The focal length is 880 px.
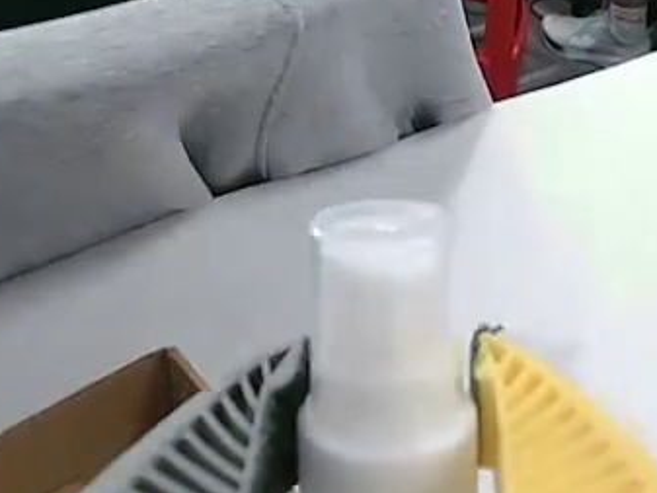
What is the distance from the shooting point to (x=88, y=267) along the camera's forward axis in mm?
518

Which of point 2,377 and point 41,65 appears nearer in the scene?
point 41,65

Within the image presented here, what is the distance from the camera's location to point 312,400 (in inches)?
4.42

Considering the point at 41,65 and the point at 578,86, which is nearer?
the point at 41,65

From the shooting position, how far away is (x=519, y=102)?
0.635 meters

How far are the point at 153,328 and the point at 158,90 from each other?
15.6cm

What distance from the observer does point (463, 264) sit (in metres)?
0.518

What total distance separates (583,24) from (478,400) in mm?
1952

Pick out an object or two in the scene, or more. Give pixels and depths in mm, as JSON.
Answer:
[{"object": "grey cushion", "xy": [117, 137], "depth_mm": 397}]

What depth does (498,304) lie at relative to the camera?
49.5 centimetres

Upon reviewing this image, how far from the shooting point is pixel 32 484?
407 millimetres

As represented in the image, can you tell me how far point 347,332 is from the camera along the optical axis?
10.7cm

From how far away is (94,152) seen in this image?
40.1cm

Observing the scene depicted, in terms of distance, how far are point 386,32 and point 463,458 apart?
0.363m

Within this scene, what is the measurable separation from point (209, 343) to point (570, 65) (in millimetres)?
1616

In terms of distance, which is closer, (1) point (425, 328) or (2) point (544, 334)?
(1) point (425, 328)

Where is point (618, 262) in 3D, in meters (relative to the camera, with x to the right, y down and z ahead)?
(0.174, 0.010, 0.517)

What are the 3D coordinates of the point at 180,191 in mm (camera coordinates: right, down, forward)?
(-80, -30, 486)
